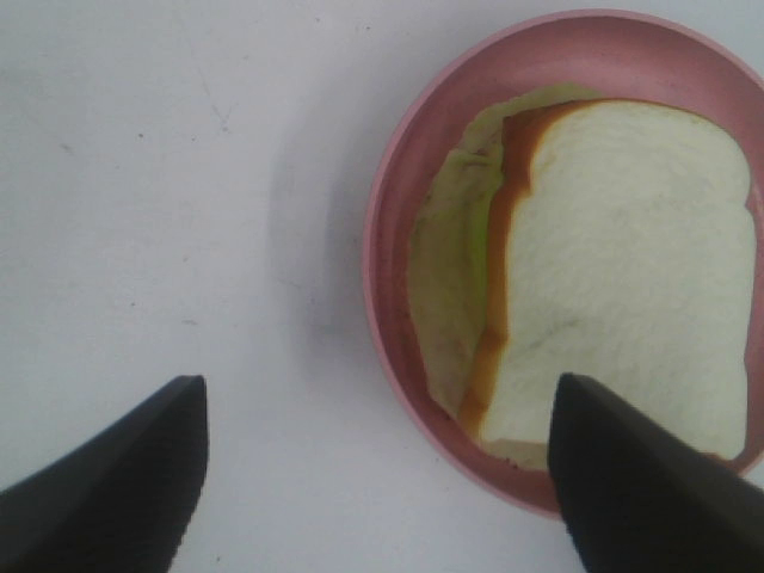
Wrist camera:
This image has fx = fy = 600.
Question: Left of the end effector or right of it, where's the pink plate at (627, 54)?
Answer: right

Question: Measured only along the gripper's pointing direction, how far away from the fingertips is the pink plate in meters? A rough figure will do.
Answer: approx. 0.17 m

